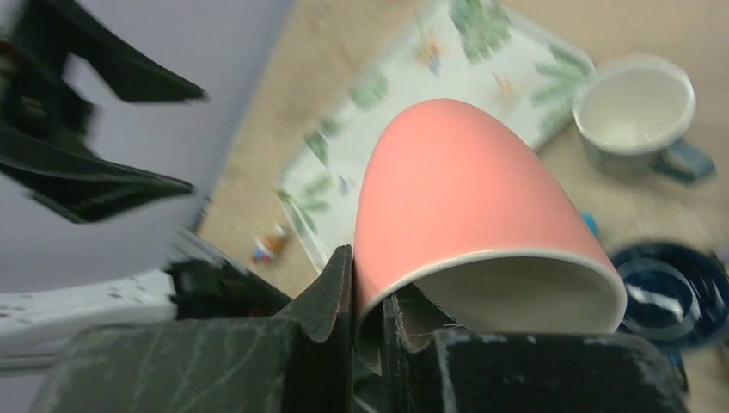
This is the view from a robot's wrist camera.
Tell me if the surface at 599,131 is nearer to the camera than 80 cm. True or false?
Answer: True.
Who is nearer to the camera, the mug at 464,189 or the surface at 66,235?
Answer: I'd say the mug at 464,189.
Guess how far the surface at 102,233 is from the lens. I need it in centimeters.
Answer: Roughly 70.3 cm from the viewpoint.
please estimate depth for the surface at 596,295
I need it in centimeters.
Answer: About 11.8 cm.
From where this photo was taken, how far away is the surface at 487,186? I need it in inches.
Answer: Close to 4.1 in.
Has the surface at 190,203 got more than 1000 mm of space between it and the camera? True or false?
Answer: False.
